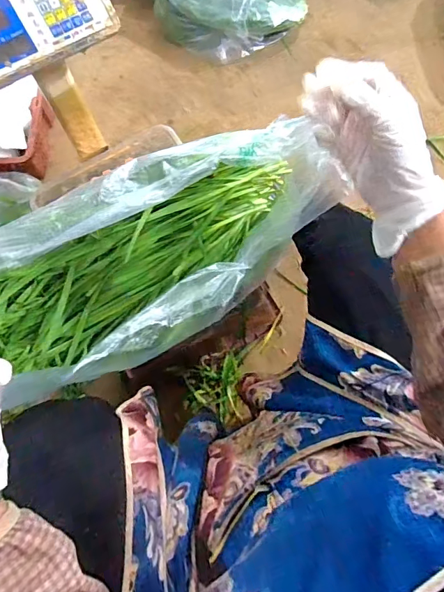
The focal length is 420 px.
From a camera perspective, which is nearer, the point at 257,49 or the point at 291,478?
the point at 291,478

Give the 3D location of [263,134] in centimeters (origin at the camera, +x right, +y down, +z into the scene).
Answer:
(4.8, -18.7, 45.5)

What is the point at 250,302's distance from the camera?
0.879m

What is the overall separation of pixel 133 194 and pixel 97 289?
152mm

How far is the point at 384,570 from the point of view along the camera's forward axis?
0.269 meters

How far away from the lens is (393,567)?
267mm

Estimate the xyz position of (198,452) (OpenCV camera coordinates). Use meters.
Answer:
(-0.028, 0.177, 0.546)

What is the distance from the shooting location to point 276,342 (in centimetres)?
89.4

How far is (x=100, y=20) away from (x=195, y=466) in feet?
1.971

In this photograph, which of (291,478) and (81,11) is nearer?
(291,478)

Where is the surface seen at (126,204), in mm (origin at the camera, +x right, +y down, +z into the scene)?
(-107, -105, 458)

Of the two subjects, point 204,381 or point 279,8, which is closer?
point 204,381

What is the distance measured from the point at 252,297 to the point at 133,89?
657mm

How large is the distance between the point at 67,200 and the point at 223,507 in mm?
361

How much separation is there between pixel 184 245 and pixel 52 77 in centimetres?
38.5

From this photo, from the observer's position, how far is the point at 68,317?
544mm

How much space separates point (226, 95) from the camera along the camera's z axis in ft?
3.350

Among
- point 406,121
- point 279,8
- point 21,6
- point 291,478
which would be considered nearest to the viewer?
point 406,121

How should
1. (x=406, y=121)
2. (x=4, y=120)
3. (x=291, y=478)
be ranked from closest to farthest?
1. (x=406, y=121)
2. (x=291, y=478)
3. (x=4, y=120)

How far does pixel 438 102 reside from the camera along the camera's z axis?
1047 millimetres

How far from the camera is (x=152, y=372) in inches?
34.31

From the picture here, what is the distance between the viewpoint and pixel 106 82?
1063 mm
